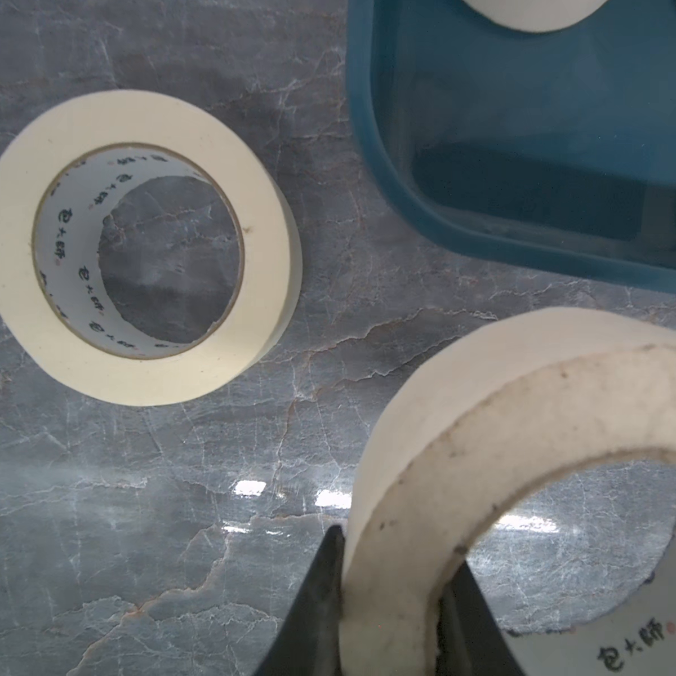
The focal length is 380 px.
> In which direction, leftward or rightward from the camera, would a sideways sweep of the held roll located at (599, 404) bring it into contact with the loose roll located at (9, 233)?
Leftward
> If a background remover erased everything farther away than the nearer of the held roll located at (599, 404) and the loose roll located at (9, 233), would the held roll located at (599, 404) be erased?
No
> Leaving out the nearer of the held roll located at (599, 404) and the loose roll located at (9, 233) to the camera, is the held roll located at (599, 404) the one left?
No
> In a selfie-style mirrored version of this photo, is the held roll located at (599, 404) on the right side?
No
